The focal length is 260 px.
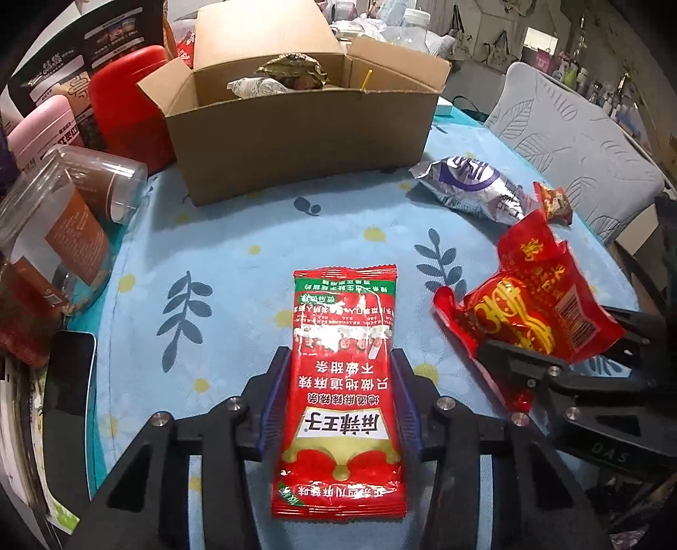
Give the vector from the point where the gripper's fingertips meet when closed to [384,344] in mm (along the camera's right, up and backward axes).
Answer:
(23, 7, 12)

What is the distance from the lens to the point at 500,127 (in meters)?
0.427

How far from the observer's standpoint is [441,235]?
0.615 feet

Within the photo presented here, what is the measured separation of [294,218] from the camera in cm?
18.6

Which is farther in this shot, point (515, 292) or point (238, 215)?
point (238, 215)

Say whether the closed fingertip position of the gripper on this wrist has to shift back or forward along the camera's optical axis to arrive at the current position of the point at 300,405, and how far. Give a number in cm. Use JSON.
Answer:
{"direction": "back", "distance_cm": 2.7}

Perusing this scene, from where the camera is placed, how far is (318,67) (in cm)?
23.2

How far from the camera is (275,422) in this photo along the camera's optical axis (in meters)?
0.082

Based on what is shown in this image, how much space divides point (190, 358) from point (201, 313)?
0.028 meters

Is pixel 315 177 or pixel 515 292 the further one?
pixel 315 177

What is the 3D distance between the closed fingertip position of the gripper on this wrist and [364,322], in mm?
23

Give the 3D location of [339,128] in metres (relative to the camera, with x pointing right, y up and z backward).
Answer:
(0.002, 0.123, -0.177)

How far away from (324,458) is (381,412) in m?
0.032

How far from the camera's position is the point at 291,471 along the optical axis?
0.283 feet

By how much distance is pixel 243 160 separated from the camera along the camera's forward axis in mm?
173

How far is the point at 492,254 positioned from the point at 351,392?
159 millimetres

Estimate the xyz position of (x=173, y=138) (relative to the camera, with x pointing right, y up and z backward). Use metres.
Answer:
(-0.114, 0.103, -0.133)

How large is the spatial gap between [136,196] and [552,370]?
32.4 cm

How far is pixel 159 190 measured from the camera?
201 mm

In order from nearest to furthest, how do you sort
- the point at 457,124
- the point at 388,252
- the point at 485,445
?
the point at 485,445, the point at 388,252, the point at 457,124

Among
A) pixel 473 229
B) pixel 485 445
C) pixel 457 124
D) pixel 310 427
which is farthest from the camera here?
pixel 457 124

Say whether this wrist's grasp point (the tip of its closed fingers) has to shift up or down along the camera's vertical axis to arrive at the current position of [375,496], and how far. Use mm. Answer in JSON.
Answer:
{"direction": "down", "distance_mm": 50}

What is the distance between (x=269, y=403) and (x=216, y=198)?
0.579 feet

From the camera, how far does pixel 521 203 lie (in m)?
0.159

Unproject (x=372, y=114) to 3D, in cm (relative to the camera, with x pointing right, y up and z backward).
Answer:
(2.8, 13.6, -17.3)

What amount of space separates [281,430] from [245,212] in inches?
6.22

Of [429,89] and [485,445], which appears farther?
[429,89]
